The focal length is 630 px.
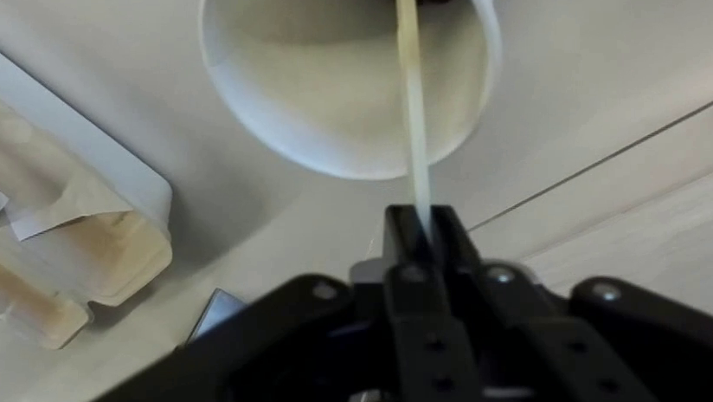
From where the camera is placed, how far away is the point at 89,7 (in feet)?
1.086

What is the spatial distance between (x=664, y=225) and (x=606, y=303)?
0.631 feet

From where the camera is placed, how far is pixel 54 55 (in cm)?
36.1

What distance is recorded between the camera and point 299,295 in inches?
4.65

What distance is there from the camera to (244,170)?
0.383m

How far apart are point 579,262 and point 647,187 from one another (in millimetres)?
47

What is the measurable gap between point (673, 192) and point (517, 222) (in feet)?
0.247

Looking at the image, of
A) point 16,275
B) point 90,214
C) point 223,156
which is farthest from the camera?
point 16,275

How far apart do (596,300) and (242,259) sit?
1.135 ft

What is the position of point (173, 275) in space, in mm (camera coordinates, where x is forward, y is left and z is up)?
(485, 142, -58)

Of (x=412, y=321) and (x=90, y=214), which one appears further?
(x=90, y=214)

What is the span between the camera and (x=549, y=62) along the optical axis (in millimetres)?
284

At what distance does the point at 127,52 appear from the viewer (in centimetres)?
34.5

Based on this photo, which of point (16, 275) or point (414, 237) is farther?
point (16, 275)

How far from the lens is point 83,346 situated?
24.33 inches

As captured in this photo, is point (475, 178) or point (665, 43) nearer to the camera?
point (665, 43)

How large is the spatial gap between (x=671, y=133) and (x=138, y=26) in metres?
0.266

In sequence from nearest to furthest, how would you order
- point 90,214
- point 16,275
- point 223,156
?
point 223,156 → point 90,214 → point 16,275

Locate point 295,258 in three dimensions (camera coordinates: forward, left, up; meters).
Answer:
(0.426, 0.041, -0.039)

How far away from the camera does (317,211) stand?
389mm

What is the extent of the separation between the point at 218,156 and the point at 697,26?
9.92 inches

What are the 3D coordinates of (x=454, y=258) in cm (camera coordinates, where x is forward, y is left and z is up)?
(14.2, -2.1, -1.3)

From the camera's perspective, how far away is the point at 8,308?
55.1cm
